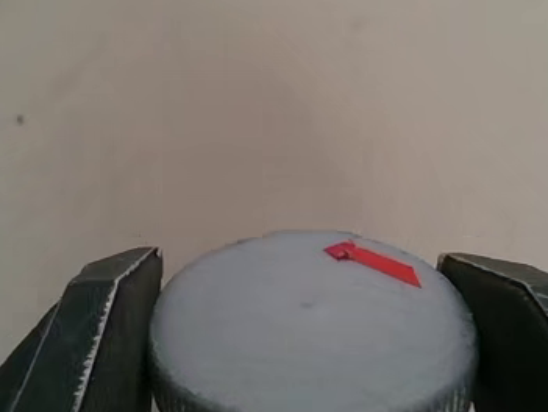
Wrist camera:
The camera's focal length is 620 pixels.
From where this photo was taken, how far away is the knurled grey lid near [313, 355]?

About 7.8 centimeters

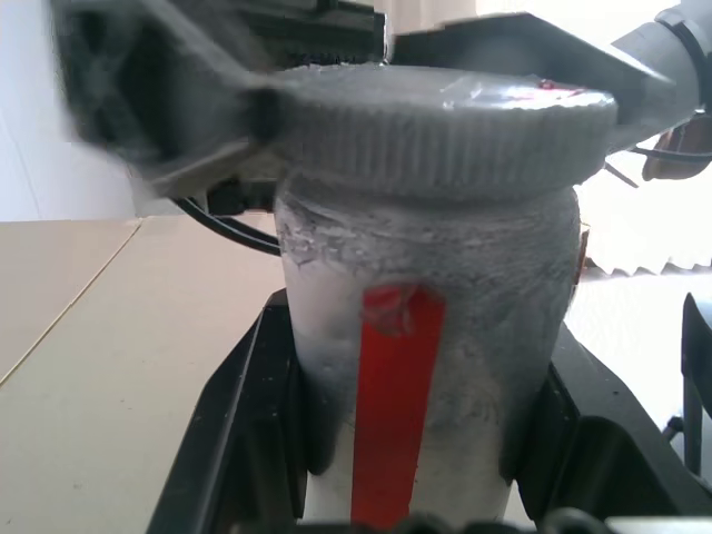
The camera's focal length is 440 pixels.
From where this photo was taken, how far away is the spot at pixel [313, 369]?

About 6.4 centimeters

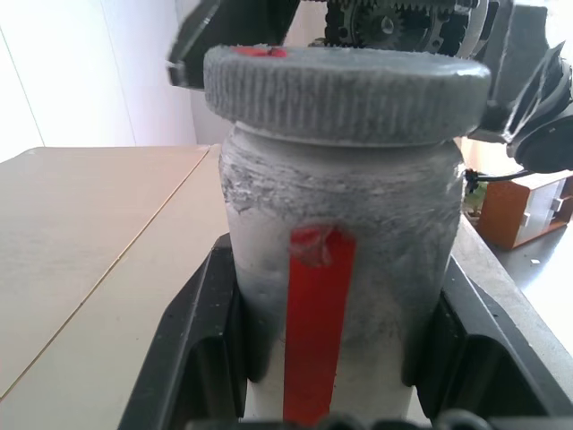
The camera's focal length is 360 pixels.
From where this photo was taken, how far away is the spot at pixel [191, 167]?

About 62.6 centimeters

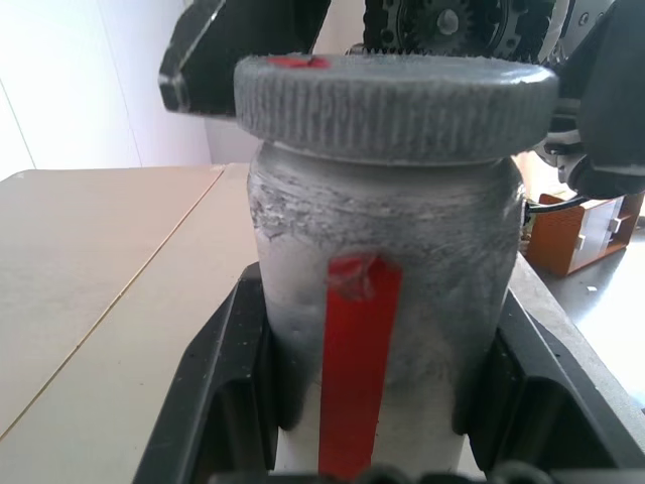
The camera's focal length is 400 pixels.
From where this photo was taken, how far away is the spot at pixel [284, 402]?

About 7.1 centimeters

